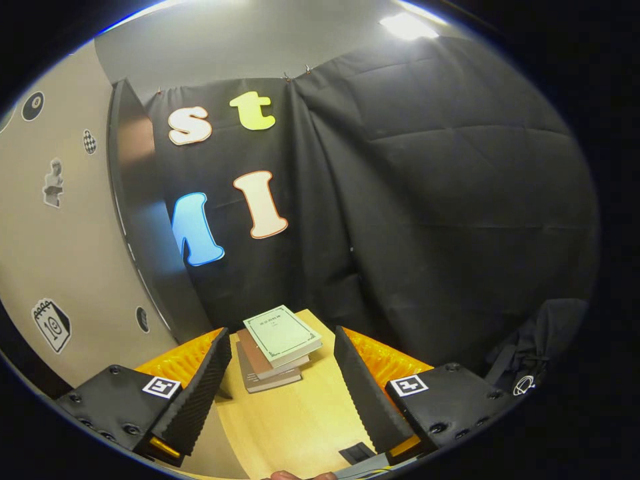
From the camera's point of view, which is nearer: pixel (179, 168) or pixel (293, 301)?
Pixel (179, 168).
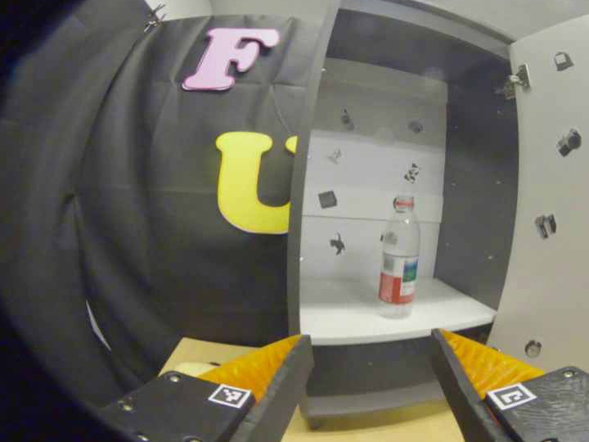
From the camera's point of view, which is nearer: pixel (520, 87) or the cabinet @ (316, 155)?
Pixel (520, 87).
